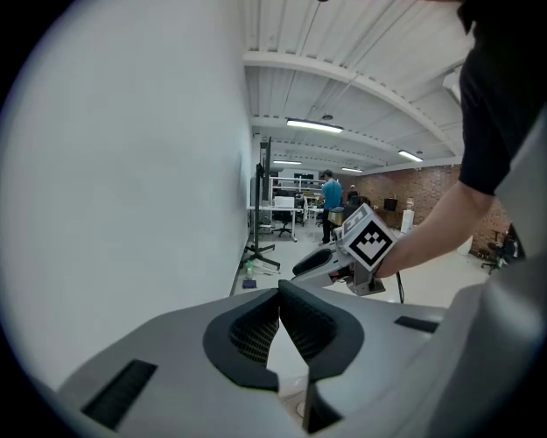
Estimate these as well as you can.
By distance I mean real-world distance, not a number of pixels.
Q: distance between the spot at pixel (262, 264) and the spot at pixel (203, 212)? A rough figure will do. Write numbers in words.
one hundred thirty-one centimetres

Please report how much more distance separates the camera from the spot at pixel (307, 126) than from the spot at pixel (203, 212). A rough figure will do. Write numbers in words.
one hundred forty-four centimetres

What's the 3D distance the spot at pixel (341, 125) to the spot at pixel (207, 275)? A rough figure will do. Write numbers in words.
three hundred seventy-one centimetres

What's the distance from my viewpoint to the spot at pixel (262, 264)? A rough figure will do. Write numbers in words.
one hundred seventy-eight centimetres

Is the spot at pixel (207, 275) farther from the camera than the spot at pixel (250, 139), or is it the other way around?
the spot at pixel (250, 139)

Estimate how far from the lens the spot at pixel (341, 125) is. A rough figure will do. Write numbers in words.
two hundred fifty-two centimetres

What's the depth of the spot at pixel (289, 248) in this frame? A rough figure will do. Write numbers in words.
two hundred forty-two centimetres

what is distance between the spot at pixel (250, 139) and the spot at pixel (307, 126)
A rough figure will do. Write numbers in words.
one hundred nineteen centimetres

